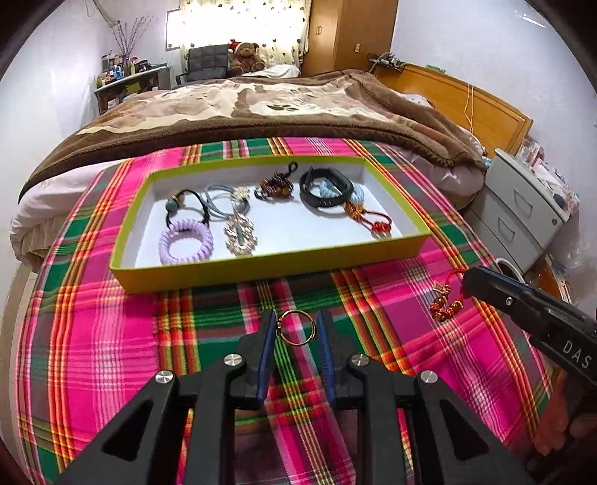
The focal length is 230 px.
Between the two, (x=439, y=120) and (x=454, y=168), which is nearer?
(x=454, y=168)

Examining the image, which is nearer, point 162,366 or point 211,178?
point 162,366

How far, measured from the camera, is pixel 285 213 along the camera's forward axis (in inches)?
9.12

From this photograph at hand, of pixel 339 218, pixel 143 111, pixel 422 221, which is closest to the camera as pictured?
pixel 422 221

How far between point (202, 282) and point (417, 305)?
178 mm

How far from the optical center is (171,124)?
0.548m

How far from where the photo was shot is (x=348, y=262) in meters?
0.187

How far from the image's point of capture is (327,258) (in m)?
0.174

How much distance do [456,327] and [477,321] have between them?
0.034 meters

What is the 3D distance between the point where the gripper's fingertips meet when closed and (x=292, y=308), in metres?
0.036

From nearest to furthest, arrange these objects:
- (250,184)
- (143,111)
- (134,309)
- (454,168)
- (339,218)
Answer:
(134,309) → (339,218) → (250,184) → (454,168) → (143,111)

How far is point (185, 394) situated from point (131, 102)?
144.3 cm

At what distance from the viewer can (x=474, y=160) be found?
575 millimetres

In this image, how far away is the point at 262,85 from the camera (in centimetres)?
120.6

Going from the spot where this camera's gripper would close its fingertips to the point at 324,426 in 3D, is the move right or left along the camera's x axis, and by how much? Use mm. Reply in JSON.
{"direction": "right", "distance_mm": 18}

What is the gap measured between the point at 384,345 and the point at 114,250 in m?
0.220

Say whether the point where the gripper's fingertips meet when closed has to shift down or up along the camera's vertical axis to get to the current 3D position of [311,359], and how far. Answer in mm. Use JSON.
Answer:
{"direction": "down", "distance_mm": 34}

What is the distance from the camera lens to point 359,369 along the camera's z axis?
0.072m

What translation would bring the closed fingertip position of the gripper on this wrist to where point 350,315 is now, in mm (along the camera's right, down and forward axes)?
(42, 9, 36)

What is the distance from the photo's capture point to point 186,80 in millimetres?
1578

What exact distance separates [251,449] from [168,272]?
0.422 ft

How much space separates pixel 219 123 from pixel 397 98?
3.231ft

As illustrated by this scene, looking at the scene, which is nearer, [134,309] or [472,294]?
[472,294]

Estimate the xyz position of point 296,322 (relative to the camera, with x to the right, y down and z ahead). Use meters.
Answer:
(0.001, 0.047, 0.160)

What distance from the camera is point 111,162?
0.382 meters

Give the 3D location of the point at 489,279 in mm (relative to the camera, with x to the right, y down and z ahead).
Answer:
(120, 14, 103)

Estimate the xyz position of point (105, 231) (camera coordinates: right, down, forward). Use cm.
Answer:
(-21.7, -2.9, 19.6)
